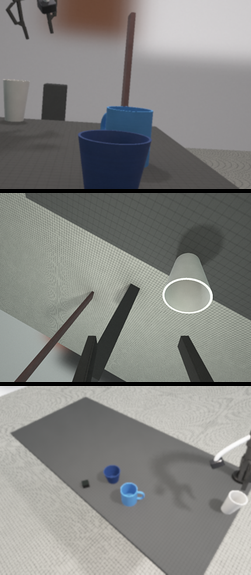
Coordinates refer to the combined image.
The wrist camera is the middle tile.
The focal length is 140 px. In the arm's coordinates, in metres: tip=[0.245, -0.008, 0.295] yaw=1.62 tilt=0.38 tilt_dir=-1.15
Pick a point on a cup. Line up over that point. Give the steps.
Cup: pixel (187, 289)
Spot straight below the gripper: (170, 238)
Gap right in the picture ~ 0.055 m
Gap up in the picture ~ -0.076 m
Picture right, in the arm's axes = (cos(yaw), sin(yaw)) = (cos(1.62), sin(1.62)) = (-0.049, 0.999)
Picture up, in the arm's axes = (-sin(yaw), cos(yaw)) = (-0.999, -0.049)
Move = gap right * picture right + gap up * picture up = 0.055 * (-0.049, 0.999) + (-0.076) * (-0.999, -0.049) = (0.073, 0.059) m
New position = tip + move = (0.245, -0.008) + (0.073, 0.059) = (0.318, 0.051) m
Length of the move = sqrt(0.073**2 + 0.059**2) = 0.094 m
Lined up already (within 0.02 m)? 0.094 >= 0.02, so no
